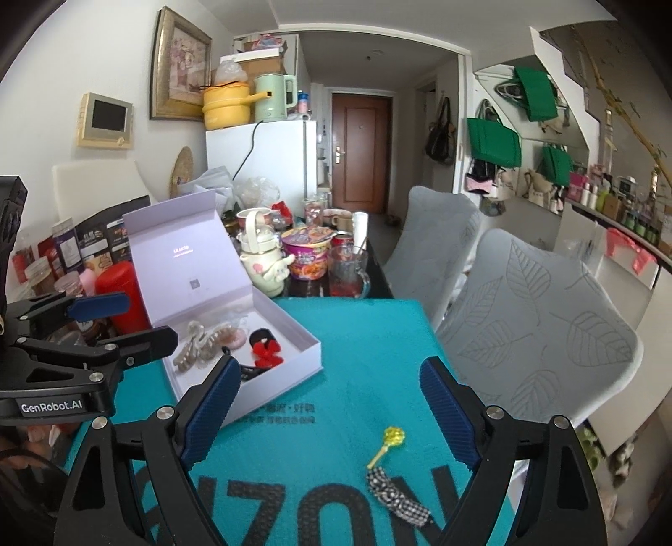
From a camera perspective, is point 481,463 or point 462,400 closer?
point 481,463

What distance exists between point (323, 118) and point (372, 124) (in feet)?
2.521

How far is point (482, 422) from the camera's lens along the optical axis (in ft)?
0.213

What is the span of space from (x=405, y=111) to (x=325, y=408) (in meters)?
3.705

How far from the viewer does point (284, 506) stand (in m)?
0.208

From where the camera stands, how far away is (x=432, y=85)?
6.646 feet

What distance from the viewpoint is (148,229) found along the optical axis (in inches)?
17.93

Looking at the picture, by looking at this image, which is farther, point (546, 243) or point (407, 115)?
point (407, 115)

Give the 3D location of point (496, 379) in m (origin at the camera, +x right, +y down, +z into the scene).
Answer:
(0.318, 0.177, 0.399)

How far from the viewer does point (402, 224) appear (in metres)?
3.484

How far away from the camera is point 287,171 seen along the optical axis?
104.5cm

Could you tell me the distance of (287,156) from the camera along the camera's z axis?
3.318 feet

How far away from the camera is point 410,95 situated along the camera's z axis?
2576 mm

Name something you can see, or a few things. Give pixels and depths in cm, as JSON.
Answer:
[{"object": "open white box", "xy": [311, 357], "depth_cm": 37.3}, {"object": "yellow hairpin", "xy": [389, 443], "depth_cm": 26.6}, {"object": "teapot", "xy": [263, 261], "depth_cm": 52.4}, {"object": "black-and-white checked clip", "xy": [399, 496], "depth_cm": 19.9}]

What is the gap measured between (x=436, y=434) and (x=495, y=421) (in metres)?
0.283

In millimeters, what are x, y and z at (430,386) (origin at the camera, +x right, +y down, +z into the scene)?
(42, 42, 98)

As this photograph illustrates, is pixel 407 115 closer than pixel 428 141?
No

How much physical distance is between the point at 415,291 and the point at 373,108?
11.858 ft
